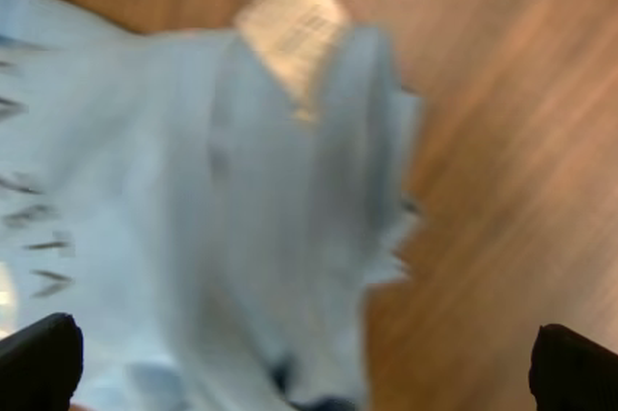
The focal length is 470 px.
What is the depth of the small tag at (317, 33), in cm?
18.3
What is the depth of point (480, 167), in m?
0.180
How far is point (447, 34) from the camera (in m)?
0.175
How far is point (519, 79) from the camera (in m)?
0.172
